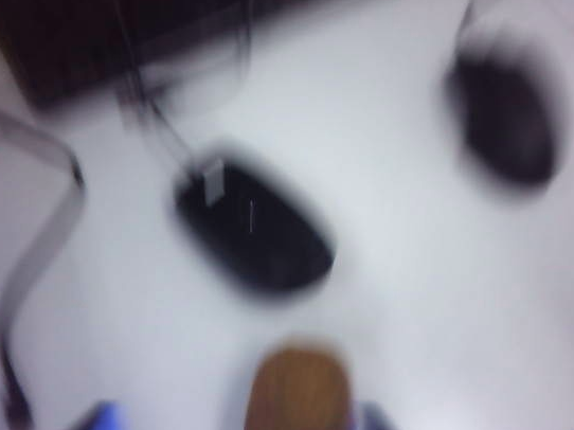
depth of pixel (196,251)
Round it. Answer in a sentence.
The depth of pixel (196,251) is 12 inches.
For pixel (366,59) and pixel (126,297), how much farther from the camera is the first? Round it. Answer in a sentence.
The range offset of pixel (366,59) beyond pixel (126,297) is 4 inches.
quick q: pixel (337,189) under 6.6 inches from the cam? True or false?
False
